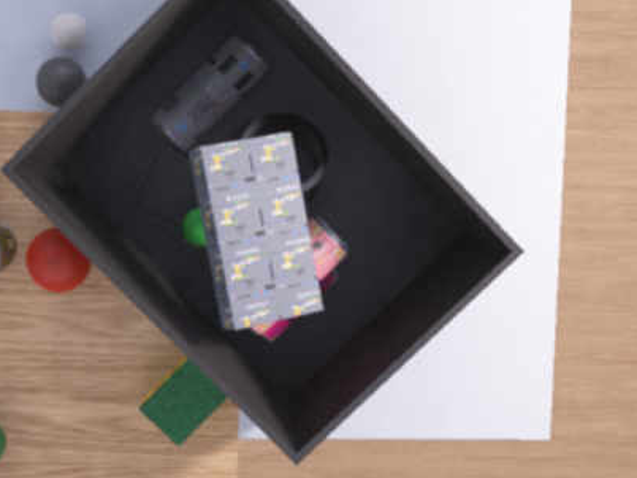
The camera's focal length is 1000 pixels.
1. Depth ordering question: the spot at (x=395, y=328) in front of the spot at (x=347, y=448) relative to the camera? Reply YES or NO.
YES
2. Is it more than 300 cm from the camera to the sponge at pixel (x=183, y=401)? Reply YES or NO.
NO
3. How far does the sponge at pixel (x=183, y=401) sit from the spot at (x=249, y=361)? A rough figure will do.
approx 9 cm
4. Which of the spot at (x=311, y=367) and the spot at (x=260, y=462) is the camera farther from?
That would be the spot at (x=260, y=462).
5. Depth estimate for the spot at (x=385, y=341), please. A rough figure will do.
Its depth is about 105 cm.
